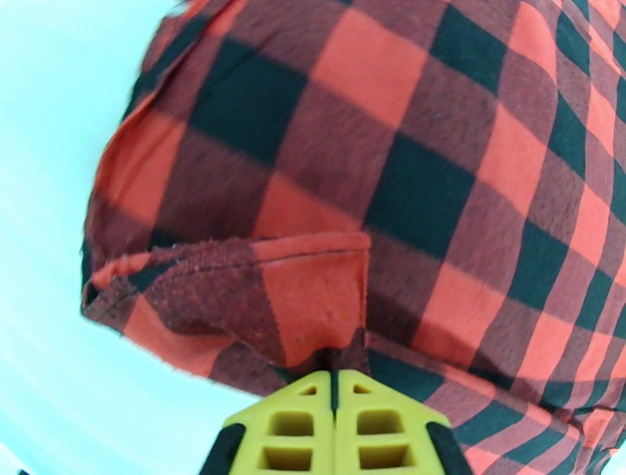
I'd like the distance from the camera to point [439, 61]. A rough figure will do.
127 millimeters

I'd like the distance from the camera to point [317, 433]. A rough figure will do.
58 millimeters

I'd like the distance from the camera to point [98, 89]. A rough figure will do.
106 millimeters

